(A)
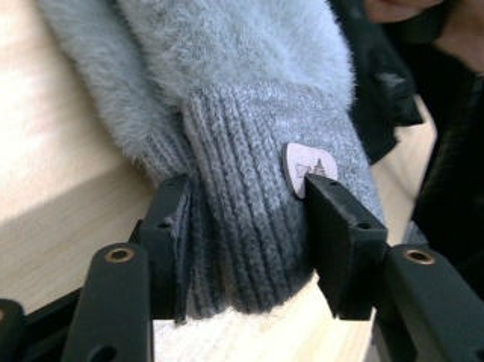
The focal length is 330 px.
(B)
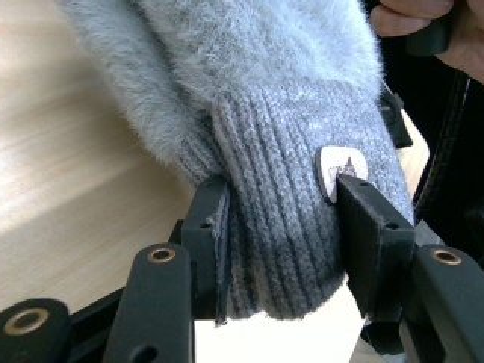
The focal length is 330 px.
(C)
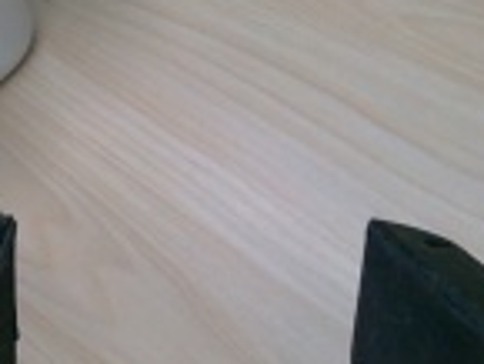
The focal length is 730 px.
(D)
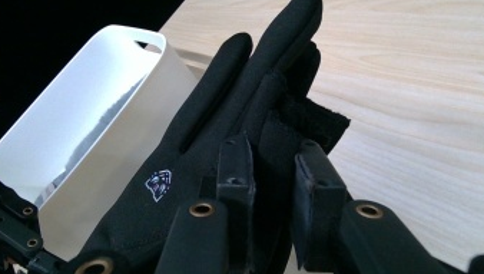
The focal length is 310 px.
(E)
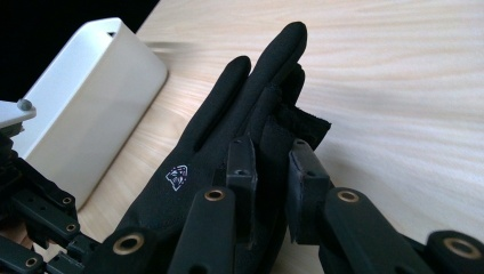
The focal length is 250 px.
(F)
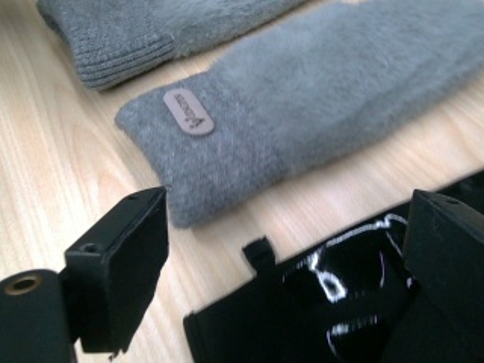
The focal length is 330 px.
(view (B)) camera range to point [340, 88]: 0.114 meters
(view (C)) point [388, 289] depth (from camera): 0.096 meters
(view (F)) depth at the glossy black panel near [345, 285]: 0.146 meters
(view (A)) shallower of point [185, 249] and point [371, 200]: Point [185, 249]
